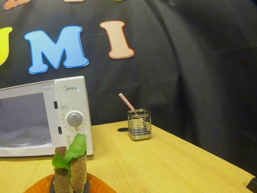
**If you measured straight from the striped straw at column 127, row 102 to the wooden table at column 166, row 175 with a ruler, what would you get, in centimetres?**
35.7 centimetres

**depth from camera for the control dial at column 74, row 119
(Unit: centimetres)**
36.0 centimetres

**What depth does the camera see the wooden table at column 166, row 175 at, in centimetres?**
29.8 centimetres

